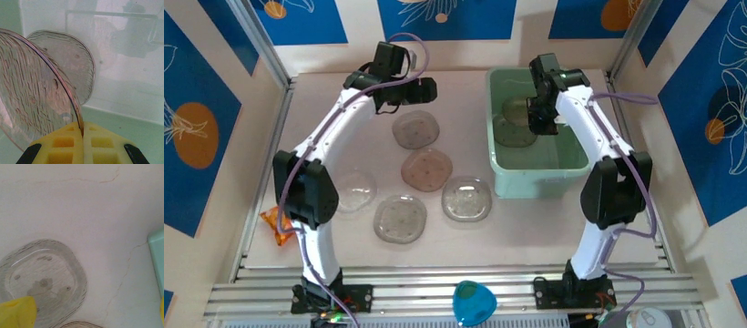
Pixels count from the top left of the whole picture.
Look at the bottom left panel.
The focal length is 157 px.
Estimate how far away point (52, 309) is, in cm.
27.2
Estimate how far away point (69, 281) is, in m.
0.292
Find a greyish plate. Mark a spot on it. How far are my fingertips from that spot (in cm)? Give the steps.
Where the fingertips would meet: pixel (98, 303), depth ≈ 9.4 cm
Greyish plate: pixel (39, 277), depth ≈ 27.8 cm
Ahead = object depth - fingertip depth = 27.8 - 9.4 = 18.4 cm
Right of the fingertips ≈ -10.0 cm
Down from the fingertips ≈ 2.3 cm
Total distance = √(ahead² + right² + down²) = √(18.4² + (-10.0)² + 2.3²) = 21.1 cm
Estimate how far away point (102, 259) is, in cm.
32.2
